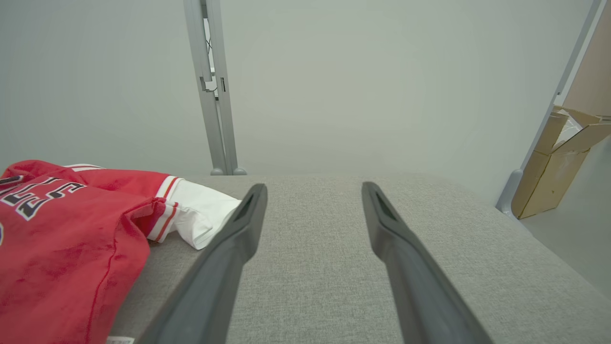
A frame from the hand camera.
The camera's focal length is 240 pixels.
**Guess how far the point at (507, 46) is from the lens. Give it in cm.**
Roughly 60.9 cm from the viewpoint.

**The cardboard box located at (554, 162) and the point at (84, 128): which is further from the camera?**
That would be the cardboard box located at (554, 162).

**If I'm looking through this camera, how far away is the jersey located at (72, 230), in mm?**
Close to 178 mm.

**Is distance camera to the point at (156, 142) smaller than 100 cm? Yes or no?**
yes

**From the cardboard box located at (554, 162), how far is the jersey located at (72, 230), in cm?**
It comes to 124.1 cm.

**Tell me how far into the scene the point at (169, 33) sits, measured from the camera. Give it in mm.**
About 552 mm.

